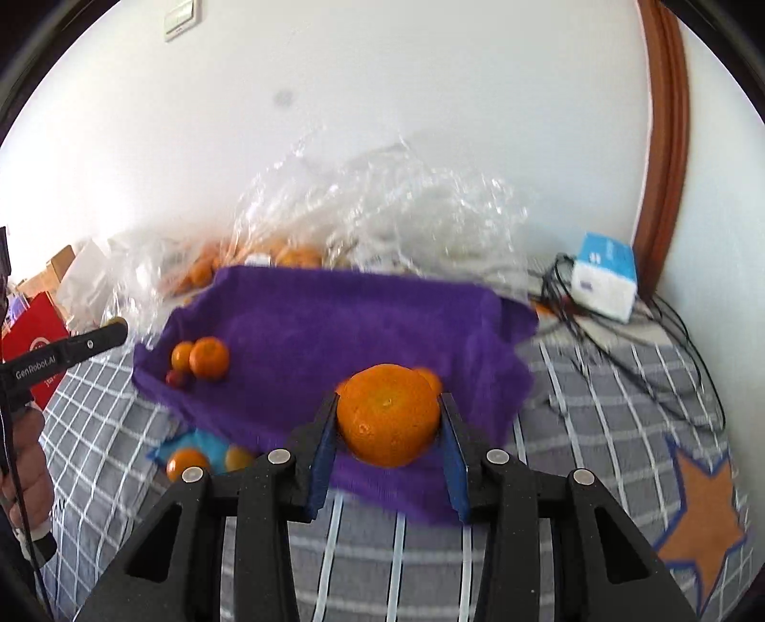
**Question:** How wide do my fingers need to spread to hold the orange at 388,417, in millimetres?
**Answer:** The orange at 388,417: about 35 mm.

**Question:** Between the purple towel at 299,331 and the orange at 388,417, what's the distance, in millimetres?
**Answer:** I'd say 227 mm.

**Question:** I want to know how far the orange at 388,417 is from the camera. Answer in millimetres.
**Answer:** Roughly 93 mm from the viewpoint.

